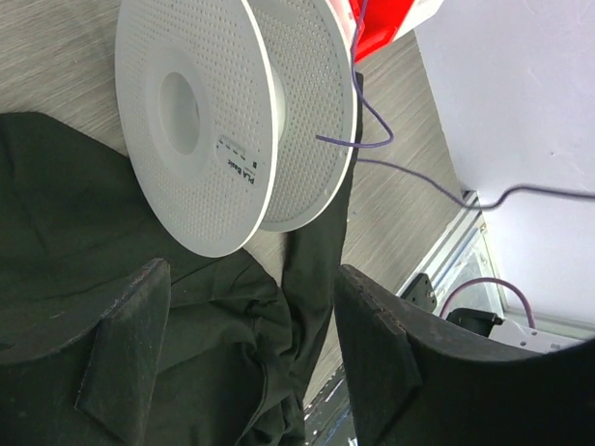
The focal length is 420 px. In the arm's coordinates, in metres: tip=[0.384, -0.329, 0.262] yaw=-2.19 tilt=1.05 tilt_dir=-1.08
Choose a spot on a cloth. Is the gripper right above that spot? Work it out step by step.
Cloth: pixel (2, 219)
Going straight down, the gripper lands at: (81, 243)
Error right in the picture ≈ -0.053 m
Error up in the picture ≈ 0.019 m
Picture right, in the arm's axes = (cos(yaw), sin(yaw)) = (cos(-2.19), sin(-2.19)) = (-0.580, -0.814)
Picture up, in the arm's axes = (-sin(yaw), cos(yaw)) = (0.814, -0.580)
Move = error right × picture right + error up × picture up = -0.053 × (-0.580, -0.814) + 0.019 × (0.814, -0.580) = (0.046, 0.032) m
Goal = tip + move = (0.384, -0.329) + (0.046, 0.032) = (0.430, -0.297) m
Length of the move = √(0.046² + 0.032²) = 0.056 m
Lined up (within 0.02 m)? 0.056 ≥ 0.02, so no
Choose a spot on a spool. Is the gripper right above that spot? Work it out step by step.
Spool: pixel (235, 81)
Going straight down, the gripper lands at: (81, 243)
Error right in the picture ≈ 0.035 m
Error up in the picture ≈ 0.092 m
Picture right, in the arm's axes = (cos(yaw), sin(yaw)) = (cos(-2.19), sin(-2.19)) = (-0.580, -0.814)
Picture up, in the arm's axes = (-sin(yaw), cos(yaw)) = (0.814, -0.580)
Move = error right × picture right + error up × picture up = 0.035 × (-0.580, -0.814) + 0.092 × (0.814, -0.580) = (0.055, -0.082) m
Goal = tip + move = (0.384, -0.329) + (0.055, -0.082) = (0.439, -0.411) m
Length of the move = √(0.055² + (-0.082)²) = 0.099 m
Lined up (within 0.02 m)? 0.099 ≥ 0.02, so no
